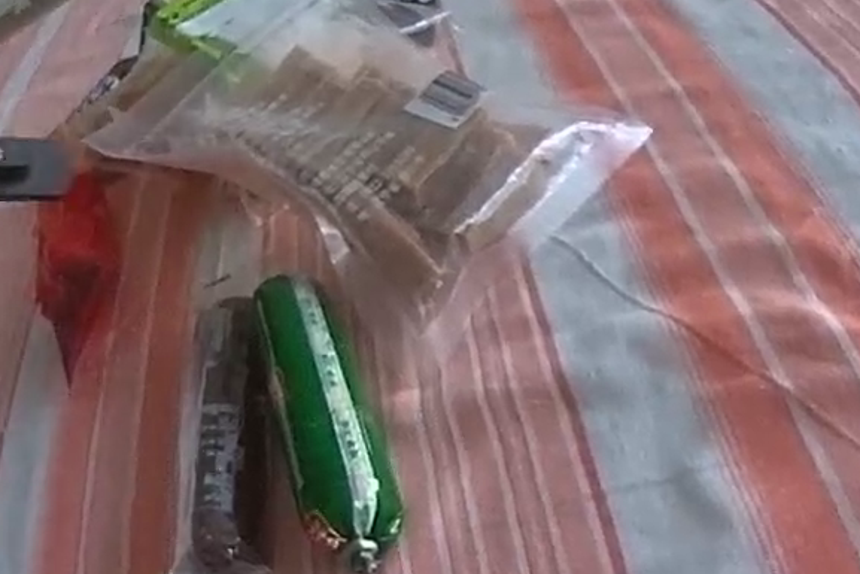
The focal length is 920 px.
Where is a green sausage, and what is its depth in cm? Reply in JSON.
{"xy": [343, 473], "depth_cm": 19.7}
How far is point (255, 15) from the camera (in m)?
0.30
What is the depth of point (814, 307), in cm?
21.4
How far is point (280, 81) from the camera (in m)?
0.27
